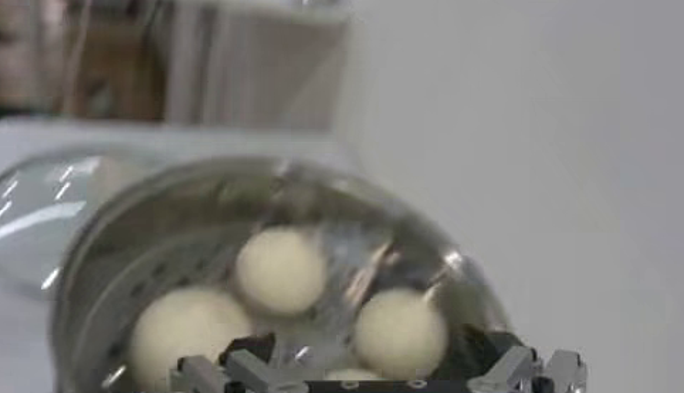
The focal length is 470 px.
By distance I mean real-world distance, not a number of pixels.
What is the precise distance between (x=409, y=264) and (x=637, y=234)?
24.9cm

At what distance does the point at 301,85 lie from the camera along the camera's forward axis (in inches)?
42.21

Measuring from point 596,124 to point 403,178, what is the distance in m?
0.32

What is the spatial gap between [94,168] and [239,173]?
0.32 meters

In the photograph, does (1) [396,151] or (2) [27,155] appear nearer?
(2) [27,155]

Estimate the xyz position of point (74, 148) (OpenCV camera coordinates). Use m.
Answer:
(-0.387, -0.069, 0.687)

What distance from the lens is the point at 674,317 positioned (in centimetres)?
43.3

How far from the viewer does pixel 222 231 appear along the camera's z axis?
41.6cm

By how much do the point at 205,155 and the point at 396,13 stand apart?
39.1 cm

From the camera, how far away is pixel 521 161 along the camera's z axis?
58.4cm

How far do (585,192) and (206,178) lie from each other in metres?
0.40

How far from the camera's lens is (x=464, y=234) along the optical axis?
0.66 meters

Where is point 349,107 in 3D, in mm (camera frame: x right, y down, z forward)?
(15, -168, 904)

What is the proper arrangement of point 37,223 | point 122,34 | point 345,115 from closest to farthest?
1. point 37,223
2. point 345,115
3. point 122,34

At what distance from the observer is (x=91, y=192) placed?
0.63m

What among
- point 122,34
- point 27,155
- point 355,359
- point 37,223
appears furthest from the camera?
point 122,34

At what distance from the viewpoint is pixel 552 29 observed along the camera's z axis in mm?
552

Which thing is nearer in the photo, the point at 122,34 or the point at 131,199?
the point at 131,199

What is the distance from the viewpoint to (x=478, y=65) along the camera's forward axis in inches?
25.37

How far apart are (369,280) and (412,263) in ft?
0.13

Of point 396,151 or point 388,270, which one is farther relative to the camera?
point 396,151

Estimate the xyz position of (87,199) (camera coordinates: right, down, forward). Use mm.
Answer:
(-334, 4, 618)

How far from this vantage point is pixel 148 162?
713 mm
